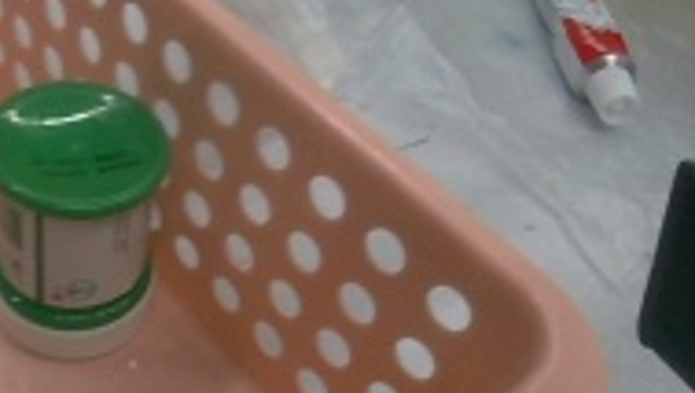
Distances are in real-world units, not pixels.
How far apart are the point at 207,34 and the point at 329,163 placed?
0.04m

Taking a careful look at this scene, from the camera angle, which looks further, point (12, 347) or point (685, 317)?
point (12, 347)

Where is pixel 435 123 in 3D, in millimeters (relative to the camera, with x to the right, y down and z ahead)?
(28, -25, 282)

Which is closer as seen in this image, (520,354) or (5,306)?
(520,354)

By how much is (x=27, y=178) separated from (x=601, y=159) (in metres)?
0.20

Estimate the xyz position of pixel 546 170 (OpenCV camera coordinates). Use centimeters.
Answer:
(6.4, -0.8, 27.9)

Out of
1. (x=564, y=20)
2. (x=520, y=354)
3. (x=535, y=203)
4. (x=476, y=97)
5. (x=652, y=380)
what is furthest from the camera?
(x=564, y=20)

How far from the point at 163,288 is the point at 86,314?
3.0 cm

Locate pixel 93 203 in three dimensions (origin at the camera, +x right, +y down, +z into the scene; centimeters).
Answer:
(-5.0, 0.1, 15.1)

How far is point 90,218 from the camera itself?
0.499ft

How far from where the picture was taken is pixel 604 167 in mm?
289

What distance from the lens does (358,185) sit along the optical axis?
14.4 cm

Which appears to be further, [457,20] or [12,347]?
[457,20]

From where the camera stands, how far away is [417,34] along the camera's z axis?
0.31 m

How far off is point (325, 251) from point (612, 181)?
157 mm

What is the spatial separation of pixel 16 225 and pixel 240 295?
0.173 feet

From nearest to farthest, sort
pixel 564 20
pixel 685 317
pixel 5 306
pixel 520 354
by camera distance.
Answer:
pixel 685 317 → pixel 520 354 → pixel 5 306 → pixel 564 20

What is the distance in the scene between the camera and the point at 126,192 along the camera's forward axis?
155mm

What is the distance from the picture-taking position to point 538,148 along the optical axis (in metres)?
0.29

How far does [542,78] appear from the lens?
1.030 ft

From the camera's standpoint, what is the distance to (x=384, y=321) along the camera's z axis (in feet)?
0.50

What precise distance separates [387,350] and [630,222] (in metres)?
0.15

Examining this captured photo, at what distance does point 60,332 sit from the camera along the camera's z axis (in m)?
0.18
